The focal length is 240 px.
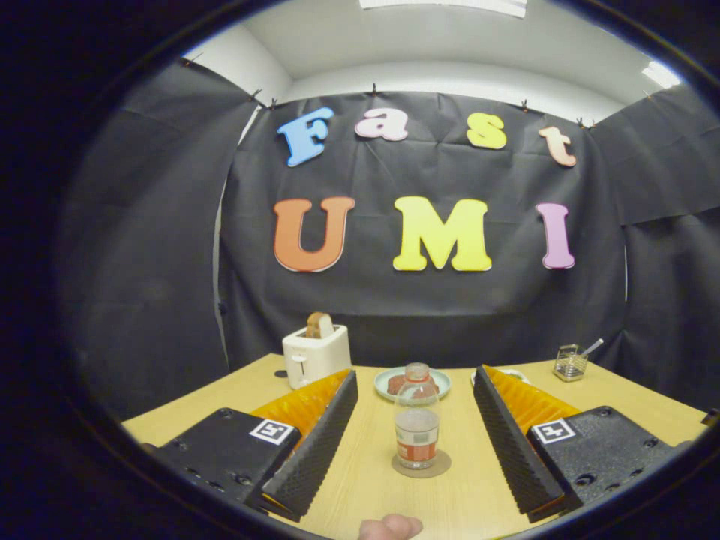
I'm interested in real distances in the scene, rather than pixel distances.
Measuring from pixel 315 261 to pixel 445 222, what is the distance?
0.487 metres

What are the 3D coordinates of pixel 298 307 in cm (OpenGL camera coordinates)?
(-22.8, -14.9, -84.4)

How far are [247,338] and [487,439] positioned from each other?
0.895 metres

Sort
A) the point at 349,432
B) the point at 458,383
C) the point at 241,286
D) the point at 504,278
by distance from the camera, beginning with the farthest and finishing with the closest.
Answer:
the point at 241,286
the point at 504,278
the point at 458,383
the point at 349,432

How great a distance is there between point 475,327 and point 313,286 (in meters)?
0.593

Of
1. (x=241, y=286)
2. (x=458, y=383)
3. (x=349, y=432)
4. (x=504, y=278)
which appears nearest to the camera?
(x=349, y=432)

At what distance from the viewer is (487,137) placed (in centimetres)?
78.9

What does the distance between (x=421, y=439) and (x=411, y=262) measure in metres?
0.659

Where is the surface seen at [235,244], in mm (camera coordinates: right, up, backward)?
(-505, 112, -869)

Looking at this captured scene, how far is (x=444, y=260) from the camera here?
0.787m

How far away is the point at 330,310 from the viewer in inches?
32.58

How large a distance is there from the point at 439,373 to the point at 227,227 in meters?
0.986

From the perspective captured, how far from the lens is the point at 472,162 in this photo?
797 millimetres

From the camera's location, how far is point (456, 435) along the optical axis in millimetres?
328

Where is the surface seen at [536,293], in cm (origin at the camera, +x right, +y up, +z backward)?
(63.2, -10.0, -70.2)

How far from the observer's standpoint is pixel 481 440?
11.47 inches

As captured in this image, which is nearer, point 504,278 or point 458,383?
point 458,383

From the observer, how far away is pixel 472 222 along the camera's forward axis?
0.782 metres

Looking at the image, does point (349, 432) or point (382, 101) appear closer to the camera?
point (349, 432)

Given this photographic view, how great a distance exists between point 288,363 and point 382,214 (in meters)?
0.625

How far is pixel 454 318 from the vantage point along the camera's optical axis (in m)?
0.759

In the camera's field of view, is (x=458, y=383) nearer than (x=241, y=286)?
Yes

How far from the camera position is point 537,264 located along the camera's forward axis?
0.705 meters
